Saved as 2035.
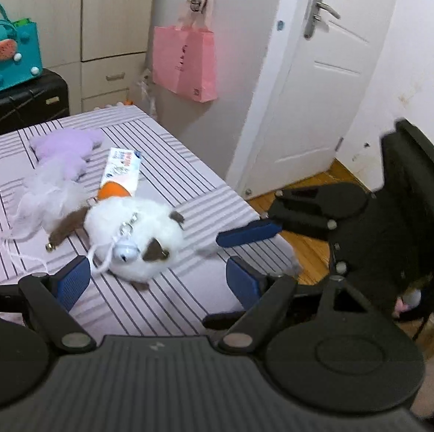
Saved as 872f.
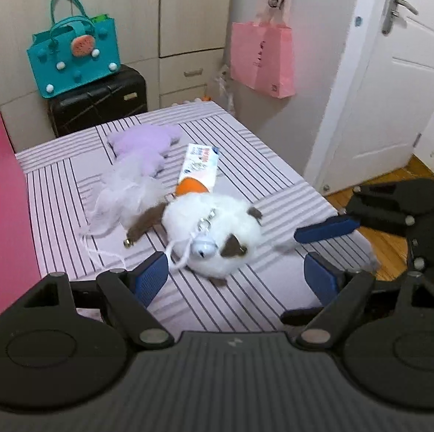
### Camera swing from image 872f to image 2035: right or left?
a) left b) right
b)

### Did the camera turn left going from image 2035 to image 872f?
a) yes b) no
a)

